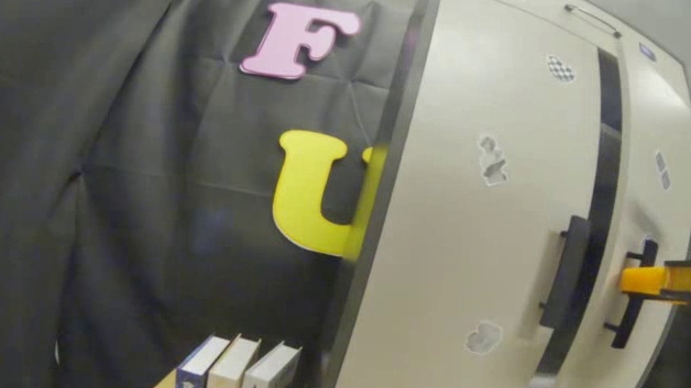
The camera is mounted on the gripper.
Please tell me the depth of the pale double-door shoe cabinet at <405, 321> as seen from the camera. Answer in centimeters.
36.6cm
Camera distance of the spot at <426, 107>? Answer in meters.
0.395m
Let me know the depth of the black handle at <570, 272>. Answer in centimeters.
33.9cm
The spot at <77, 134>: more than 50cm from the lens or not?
yes
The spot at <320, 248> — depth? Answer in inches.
32.5in
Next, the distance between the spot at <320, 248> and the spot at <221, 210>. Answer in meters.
0.270m
